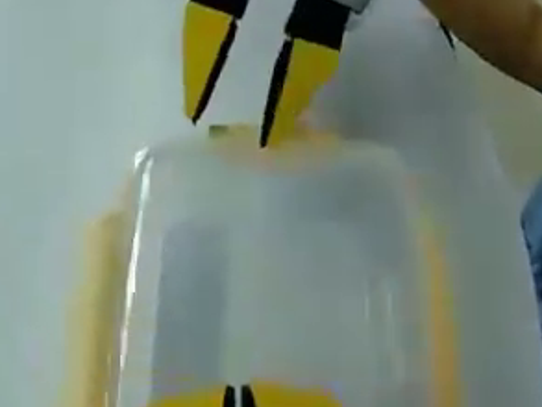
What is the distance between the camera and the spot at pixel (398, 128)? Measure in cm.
28.0cm
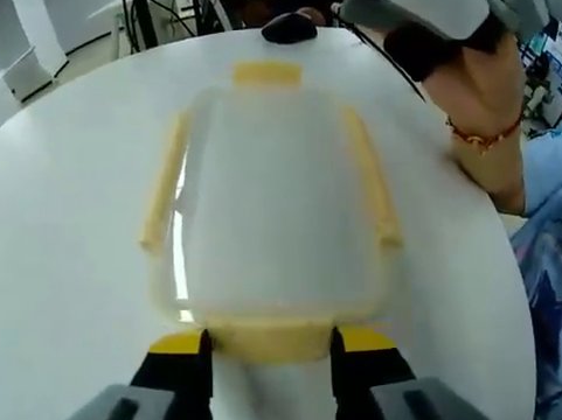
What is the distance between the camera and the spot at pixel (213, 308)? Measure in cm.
12.0cm
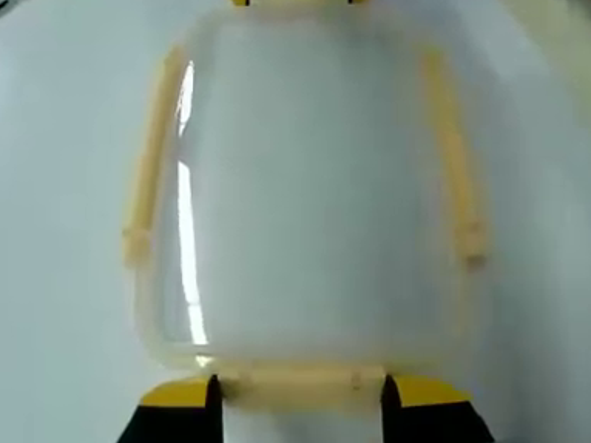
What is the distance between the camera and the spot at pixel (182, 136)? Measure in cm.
14.9cm
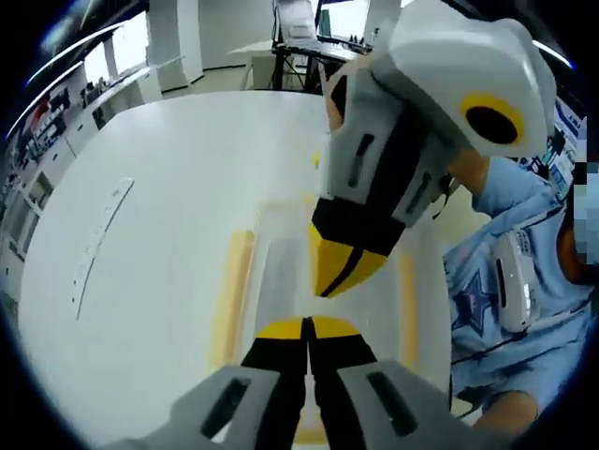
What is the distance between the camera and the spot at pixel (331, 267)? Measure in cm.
10.8cm
